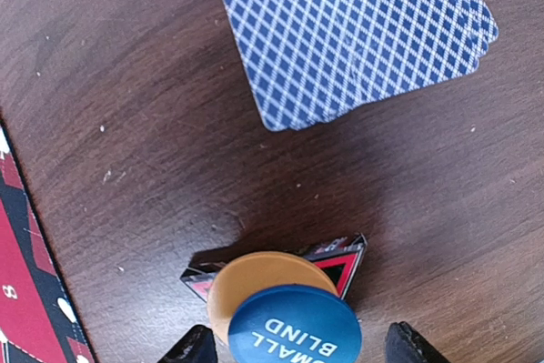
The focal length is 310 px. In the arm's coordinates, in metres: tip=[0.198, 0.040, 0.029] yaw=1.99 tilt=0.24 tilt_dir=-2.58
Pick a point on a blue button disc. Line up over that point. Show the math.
Blue button disc: pixel (293, 335)
Going straight down, the gripper lands at: (300, 341)
Offset right in the picture ~ -0.002 m
Offset up in the picture ~ 0.006 m
Picture right, in the arm's axes = (cos(yaw), sin(yaw)) = (cos(1.99), sin(1.99)) = (-0.407, 0.913)
Picture up, in the arm's axes = (-sin(yaw), cos(yaw)) = (-0.913, -0.407)
Move = offset right * picture right + offset up * picture up = -0.002 * (-0.407, 0.913) + 0.006 * (-0.913, -0.407) = (-0.005, -0.004) m
Goal = tip + move = (0.198, 0.040) + (-0.005, -0.004) = (0.193, 0.036) m
Length of the move = sqrt((-0.005)**2 + (-0.004)**2) = 0.006 m
Already lined up (within 0.02 m)? 0.006 < 0.02, so yes
